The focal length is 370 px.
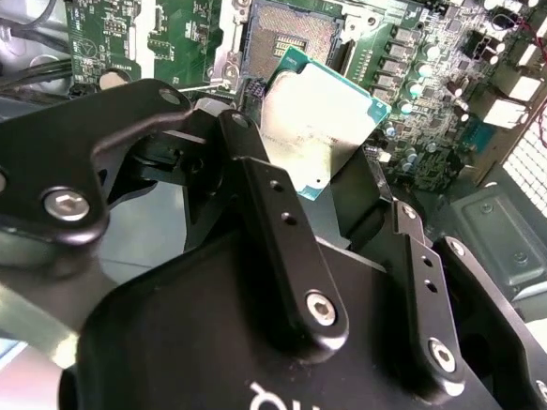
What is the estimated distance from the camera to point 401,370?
73 millimetres

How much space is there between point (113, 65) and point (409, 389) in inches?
10.34

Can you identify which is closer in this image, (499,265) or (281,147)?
(281,147)

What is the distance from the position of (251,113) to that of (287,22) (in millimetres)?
126

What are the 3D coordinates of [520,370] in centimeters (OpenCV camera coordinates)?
(5.9, 4.0, 8.8)

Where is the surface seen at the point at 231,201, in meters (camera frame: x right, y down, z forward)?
(-0.011, -0.001, 0.094)

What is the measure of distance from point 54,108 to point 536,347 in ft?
0.431

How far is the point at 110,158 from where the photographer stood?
8.4 centimetres

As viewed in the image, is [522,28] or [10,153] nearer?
[10,153]

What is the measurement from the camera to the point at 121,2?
0.750ft

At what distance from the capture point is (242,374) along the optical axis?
5.9cm

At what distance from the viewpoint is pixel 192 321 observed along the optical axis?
6.2cm

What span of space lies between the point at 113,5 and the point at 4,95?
0.124 metres

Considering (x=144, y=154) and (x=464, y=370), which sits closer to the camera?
(x=464, y=370)

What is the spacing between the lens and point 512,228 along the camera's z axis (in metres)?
0.228

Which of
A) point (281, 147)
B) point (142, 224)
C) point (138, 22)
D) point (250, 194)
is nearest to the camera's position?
point (250, 194)

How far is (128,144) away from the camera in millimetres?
89

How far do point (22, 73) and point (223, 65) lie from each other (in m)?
0.148

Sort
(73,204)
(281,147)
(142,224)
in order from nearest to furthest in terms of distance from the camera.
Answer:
(73,204)
(281,147)
(142,224)

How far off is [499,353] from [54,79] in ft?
1.014

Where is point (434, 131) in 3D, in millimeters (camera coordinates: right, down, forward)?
(126, -57, 285)

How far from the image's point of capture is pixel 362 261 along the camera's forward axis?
0.098m

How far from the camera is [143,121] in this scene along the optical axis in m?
0.091
